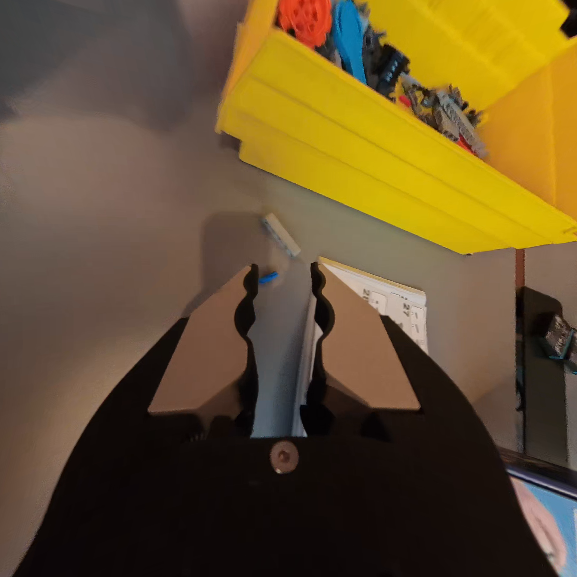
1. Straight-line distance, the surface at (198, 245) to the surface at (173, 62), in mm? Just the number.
142
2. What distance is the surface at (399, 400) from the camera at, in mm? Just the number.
65
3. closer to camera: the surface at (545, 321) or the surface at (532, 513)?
surface at (532, 513)
